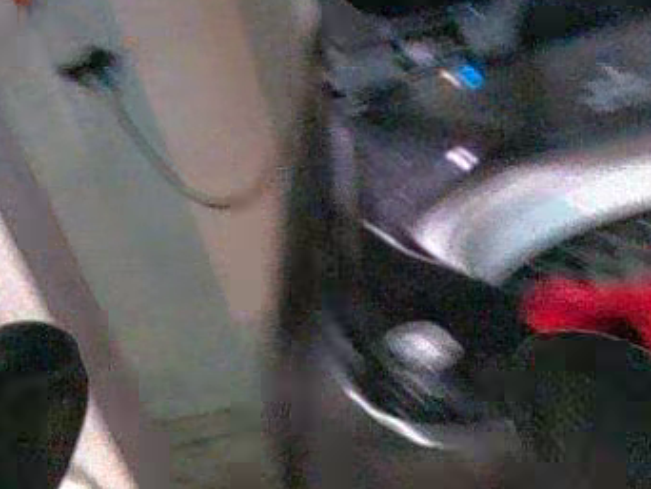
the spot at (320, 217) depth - 14.9 inches.
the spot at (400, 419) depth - 10.5 inches.
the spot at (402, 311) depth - 12.9 inches.
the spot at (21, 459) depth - 3.0 inches.
